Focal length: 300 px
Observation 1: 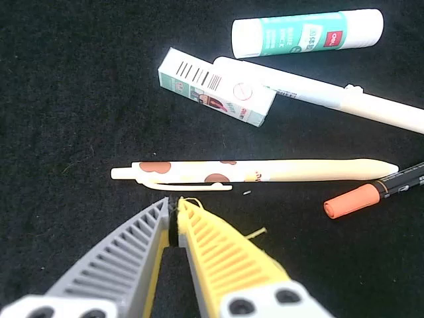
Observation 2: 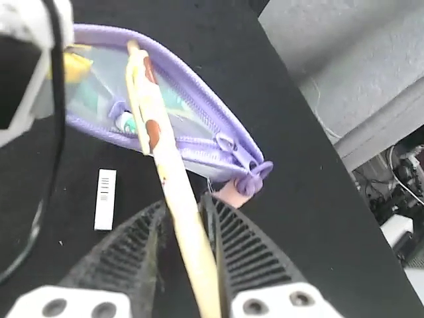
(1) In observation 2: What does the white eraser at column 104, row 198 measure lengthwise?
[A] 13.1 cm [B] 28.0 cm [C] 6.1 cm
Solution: C
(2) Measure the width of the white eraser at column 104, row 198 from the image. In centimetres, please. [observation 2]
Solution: 1.8 cm
